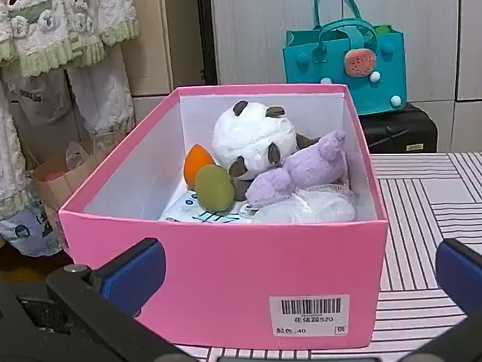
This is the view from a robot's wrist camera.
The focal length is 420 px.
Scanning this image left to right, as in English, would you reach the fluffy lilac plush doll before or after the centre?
after
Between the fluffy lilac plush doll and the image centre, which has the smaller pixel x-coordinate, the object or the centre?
the centre
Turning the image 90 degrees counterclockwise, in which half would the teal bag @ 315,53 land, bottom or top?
top
